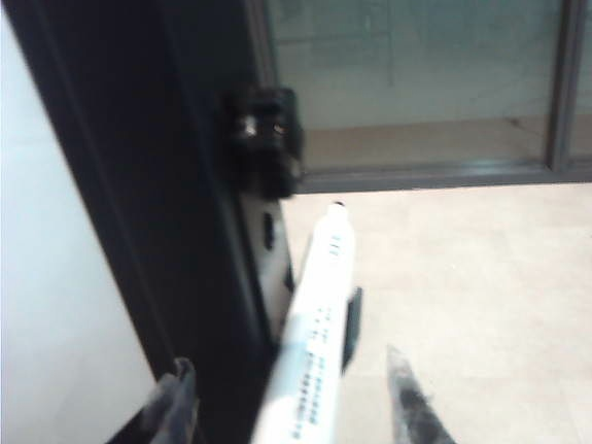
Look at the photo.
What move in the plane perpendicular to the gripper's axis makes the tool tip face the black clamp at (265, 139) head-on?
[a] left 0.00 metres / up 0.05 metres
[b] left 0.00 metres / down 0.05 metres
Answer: a
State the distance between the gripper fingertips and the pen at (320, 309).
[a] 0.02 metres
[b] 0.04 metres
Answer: a
